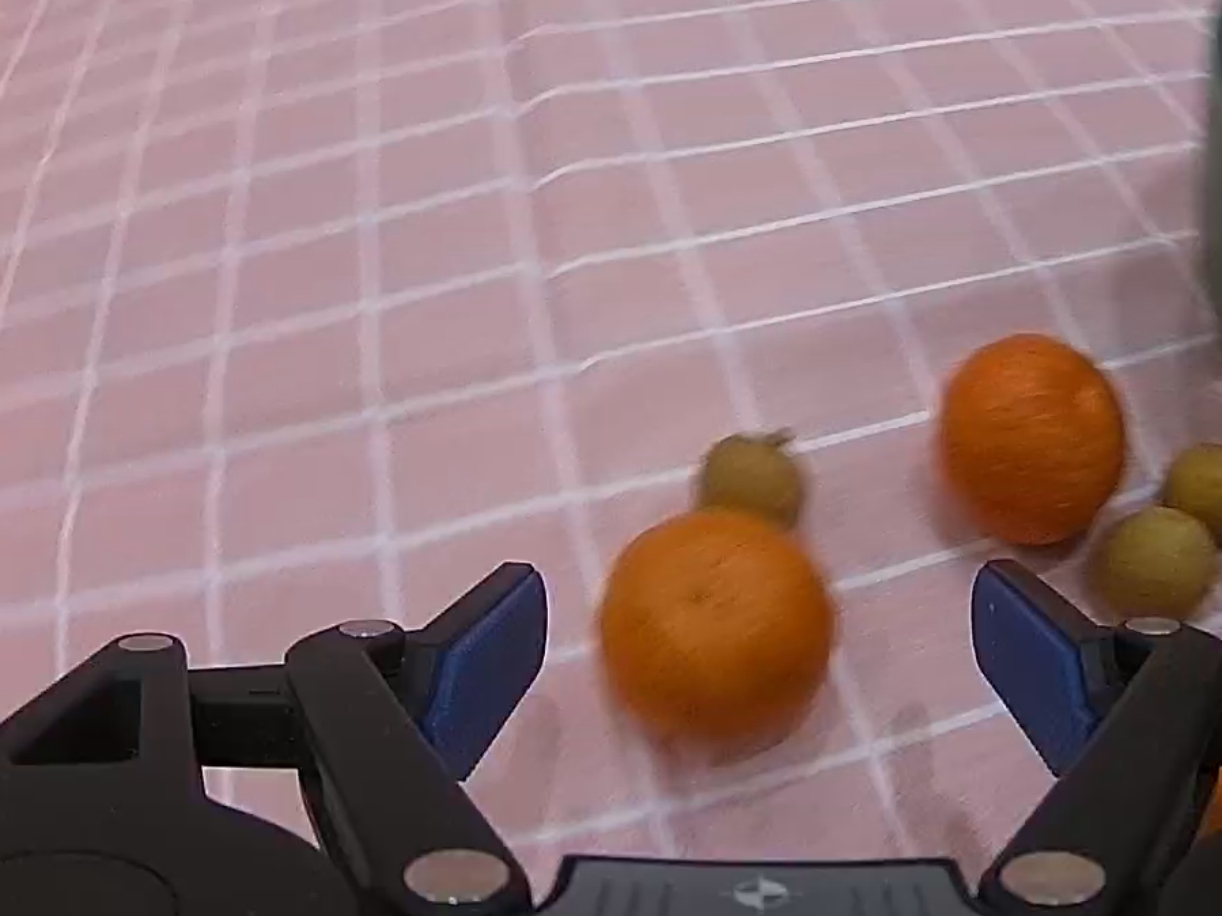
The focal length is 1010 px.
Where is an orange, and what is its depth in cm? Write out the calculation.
Location: (717, 631)
Opposite edges: (597, 629), (835, 629)
Size in pixels = 835 - 597 = 238 px
Real size ~ 4.7 cm
Distance = focal length * real size / size in pixels = 1010 * 4.7 / 238 = 19.9 cm
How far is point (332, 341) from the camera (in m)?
0.269
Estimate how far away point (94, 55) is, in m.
0.374
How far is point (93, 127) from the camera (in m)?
0.340
